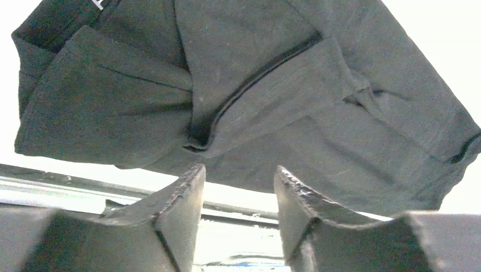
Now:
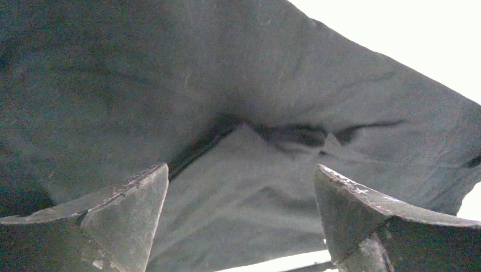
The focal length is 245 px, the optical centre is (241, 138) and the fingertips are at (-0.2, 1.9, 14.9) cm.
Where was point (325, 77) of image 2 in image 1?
[371, 38]
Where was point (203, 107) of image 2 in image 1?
[305, 19]
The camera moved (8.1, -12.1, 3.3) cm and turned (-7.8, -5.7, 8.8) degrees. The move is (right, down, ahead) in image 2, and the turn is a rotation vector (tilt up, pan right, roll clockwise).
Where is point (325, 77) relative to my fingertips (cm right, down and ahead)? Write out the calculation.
Same point in image 1: (371, 38)
Lens distortion: small
Without the rotation = (371, 38) rotated by (7.8, 5.7, -8.8) degrees = (393, -35)
Shift in y = -35 - 77 = -112 px
Pixels from centre = -35 - 138 = -173 px
Depth = (focal length * move down - pixels from centre * move ahead) / shift = (245 * (-12.1) - (-173) * 3.3) / (-112) = (-2964.5 - (-570.9)) / (-112) = -2393.6 / (-112) = 21.4 cm
Right of the camera = (x - centre x) * depth / focal length = (325 - 241) * 21.4 / 245 = 7.3 cm
Down from the camera = (y - centre y) * depth / focal length = (77 - 138) * 21.4 / 245 = -5.3 cm
Offset = (right, down, depth) - fingertips = (7.3, -5.3, 21.4) - (-0.2, 1.9, 14.9) = (7.5, -7.2, 6.5) cm
Is that point where the fingertips would close? no
